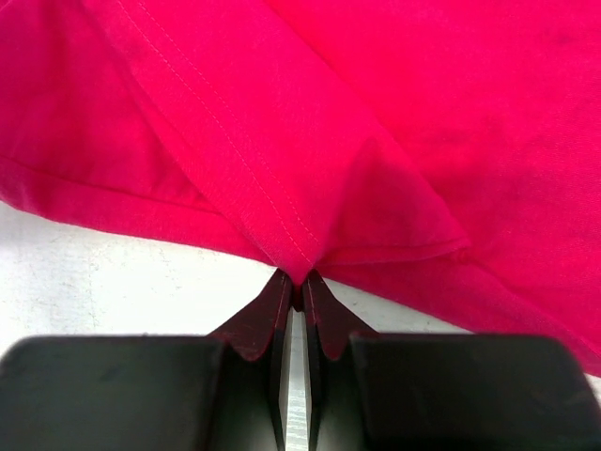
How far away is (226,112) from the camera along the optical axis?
0.145 meters

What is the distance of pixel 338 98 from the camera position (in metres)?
0.138

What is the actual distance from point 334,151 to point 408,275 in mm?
55

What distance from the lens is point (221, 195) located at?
148 millimetres

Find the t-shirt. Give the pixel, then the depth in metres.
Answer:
(376, 113), 0.139 metres

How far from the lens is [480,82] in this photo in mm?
132

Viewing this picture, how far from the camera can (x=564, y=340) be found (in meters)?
0.132

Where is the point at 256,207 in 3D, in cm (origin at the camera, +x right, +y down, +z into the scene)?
(-1.6, -0.7, 14.5)

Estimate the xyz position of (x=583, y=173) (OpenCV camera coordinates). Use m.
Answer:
(0.100, -0.018, 0.128)

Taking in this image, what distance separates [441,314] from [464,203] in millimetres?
43

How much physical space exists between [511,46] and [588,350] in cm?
11.2

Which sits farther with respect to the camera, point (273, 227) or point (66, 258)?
point (66, 258)

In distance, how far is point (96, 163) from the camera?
0.513 feet

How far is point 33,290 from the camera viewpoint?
0.561 ft

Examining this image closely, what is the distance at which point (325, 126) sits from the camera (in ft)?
0.454

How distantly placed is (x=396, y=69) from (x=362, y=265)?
7.5 cm

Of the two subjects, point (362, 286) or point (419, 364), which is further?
point (362, 286)

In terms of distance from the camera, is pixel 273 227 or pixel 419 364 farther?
pixel 273 227
